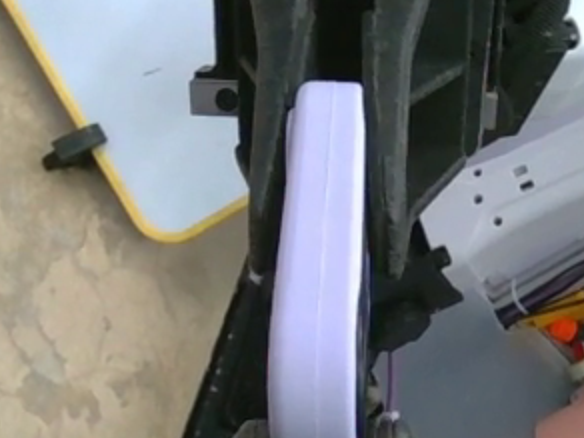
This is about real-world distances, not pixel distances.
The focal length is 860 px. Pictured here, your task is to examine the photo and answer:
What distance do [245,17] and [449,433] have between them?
558 mm

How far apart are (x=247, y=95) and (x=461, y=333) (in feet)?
2.075

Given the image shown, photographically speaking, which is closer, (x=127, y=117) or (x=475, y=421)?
(x=127, y=117)

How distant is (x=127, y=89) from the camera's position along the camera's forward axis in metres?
0.559

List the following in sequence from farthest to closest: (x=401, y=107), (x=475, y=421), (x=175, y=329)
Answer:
(x=475, y=421) > (x=175, y=329) > (x=401, y=107)

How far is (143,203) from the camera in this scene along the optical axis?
1.794ft

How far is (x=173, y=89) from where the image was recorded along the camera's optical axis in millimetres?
558

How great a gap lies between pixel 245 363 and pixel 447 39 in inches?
15.66

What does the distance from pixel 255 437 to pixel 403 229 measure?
0.157 feet

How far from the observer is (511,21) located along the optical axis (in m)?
0.328

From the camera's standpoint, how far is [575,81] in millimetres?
353

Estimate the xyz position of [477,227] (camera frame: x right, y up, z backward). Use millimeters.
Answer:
(110, -5, -503)

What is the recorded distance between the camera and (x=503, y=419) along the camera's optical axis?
2.570 feet

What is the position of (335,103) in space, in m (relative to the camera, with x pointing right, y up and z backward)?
(0.008, 0.019, -0.145)

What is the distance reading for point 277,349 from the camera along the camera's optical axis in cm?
11.3

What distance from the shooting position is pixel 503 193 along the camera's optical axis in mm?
502

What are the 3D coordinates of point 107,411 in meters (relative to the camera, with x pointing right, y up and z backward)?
(-0.102, -0.107, -0.482)

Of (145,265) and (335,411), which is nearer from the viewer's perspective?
(335,411)

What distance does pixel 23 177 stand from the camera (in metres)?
0.532

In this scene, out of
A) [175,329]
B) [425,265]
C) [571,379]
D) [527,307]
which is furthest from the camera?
[571,379]

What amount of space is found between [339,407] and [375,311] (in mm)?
409

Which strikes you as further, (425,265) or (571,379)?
(571,379)

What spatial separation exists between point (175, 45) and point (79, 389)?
0.734 ft
